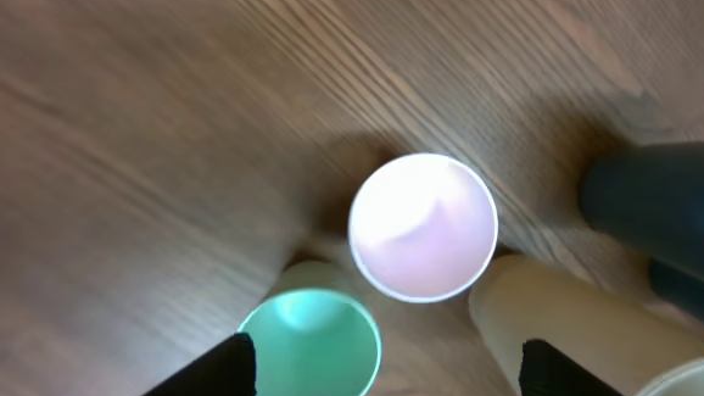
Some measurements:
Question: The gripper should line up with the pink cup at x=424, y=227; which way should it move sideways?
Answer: Right.

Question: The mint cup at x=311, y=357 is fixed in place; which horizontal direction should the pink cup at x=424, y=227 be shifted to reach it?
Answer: Left.

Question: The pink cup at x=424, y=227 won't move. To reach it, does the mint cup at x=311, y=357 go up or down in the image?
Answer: Up.

